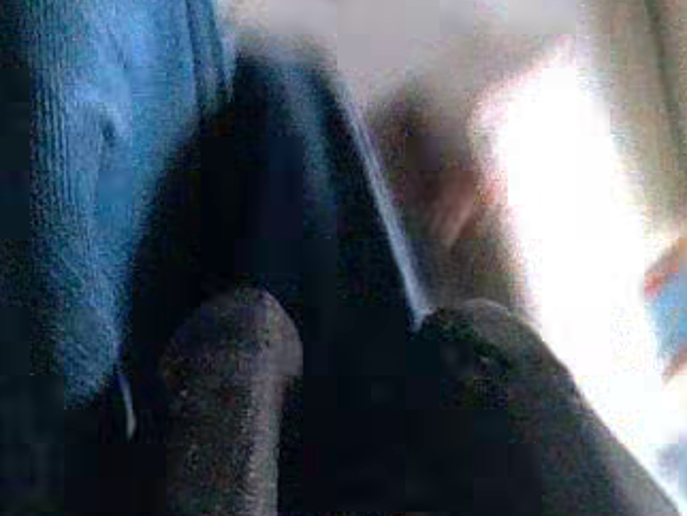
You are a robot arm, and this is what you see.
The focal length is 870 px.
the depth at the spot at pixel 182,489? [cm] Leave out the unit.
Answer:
6.3
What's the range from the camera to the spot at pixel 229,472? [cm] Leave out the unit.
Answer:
6.6
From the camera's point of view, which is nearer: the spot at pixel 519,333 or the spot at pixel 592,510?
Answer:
spot at pixel 592,510
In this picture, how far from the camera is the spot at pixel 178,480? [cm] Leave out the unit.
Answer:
6.5
